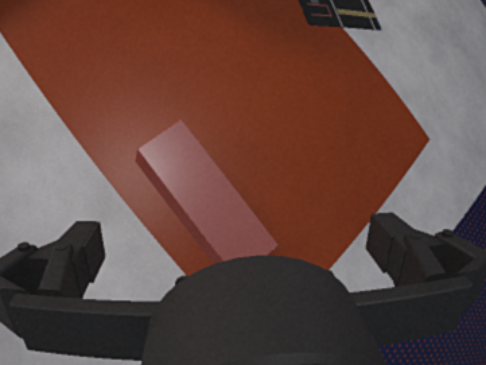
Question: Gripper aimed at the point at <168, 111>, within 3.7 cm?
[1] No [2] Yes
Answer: [1]

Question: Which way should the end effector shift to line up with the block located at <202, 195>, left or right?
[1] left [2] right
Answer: [1]

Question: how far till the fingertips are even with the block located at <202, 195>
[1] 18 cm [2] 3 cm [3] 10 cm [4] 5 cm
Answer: [4]

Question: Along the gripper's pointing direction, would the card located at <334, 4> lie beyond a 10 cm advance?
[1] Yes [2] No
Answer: [1]

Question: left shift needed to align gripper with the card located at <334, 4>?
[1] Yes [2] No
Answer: [2]

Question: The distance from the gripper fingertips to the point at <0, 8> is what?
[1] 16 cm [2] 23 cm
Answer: [2]

